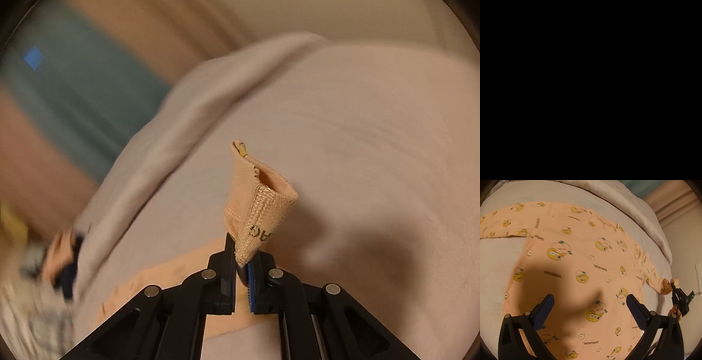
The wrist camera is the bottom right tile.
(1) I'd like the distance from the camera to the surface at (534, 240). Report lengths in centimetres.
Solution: 13.2 centimeters
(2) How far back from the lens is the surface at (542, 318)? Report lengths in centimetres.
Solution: 7.1 centimeters
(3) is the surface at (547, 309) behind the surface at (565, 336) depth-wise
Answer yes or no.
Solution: No
